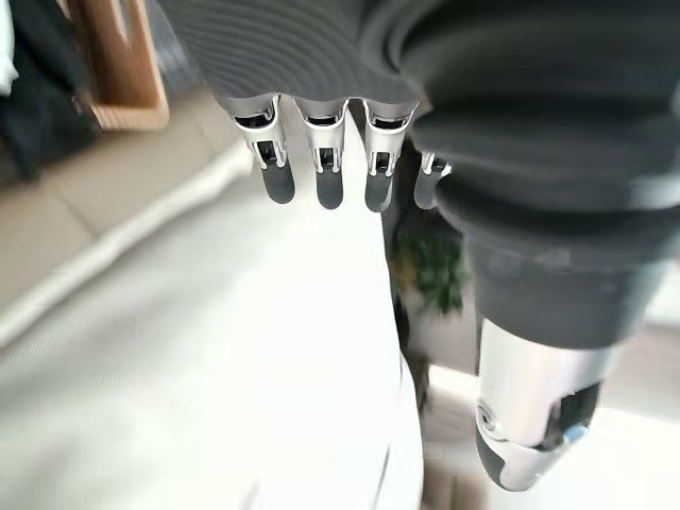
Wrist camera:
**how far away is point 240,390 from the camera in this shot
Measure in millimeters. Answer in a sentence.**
The distance between the lens and point 240,390 is 370 mm.

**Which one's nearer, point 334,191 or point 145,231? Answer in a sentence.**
Between point 334,191 and point 145,231, the one that comes first in depth is point 334,191.

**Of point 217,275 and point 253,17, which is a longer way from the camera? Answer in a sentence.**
Depth comparison of point 217,275 and point 253,17: the farther is point 217,275.

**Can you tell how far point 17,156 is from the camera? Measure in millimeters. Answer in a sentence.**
In camera coordinates, point 17,156 has a depth of 325 mm.

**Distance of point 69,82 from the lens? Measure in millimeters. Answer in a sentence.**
The depth of point 69,82 is 382 mm.

